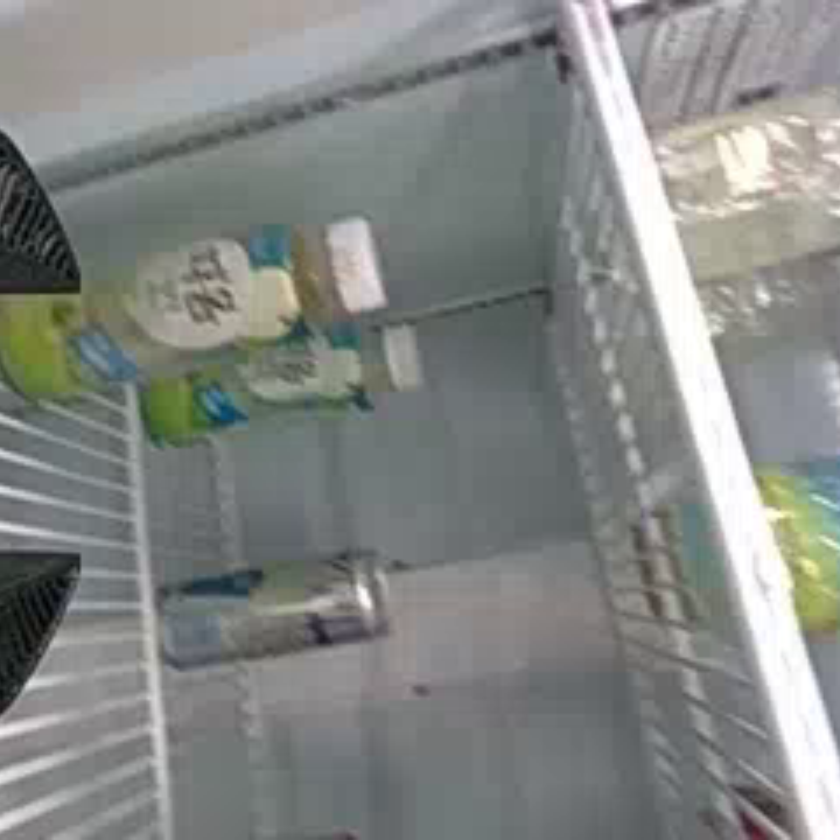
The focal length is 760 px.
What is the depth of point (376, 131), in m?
0.368
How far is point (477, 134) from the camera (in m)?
0.383
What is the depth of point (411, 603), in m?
0.573
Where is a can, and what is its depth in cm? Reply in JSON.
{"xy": [285, 607], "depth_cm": 42.6}
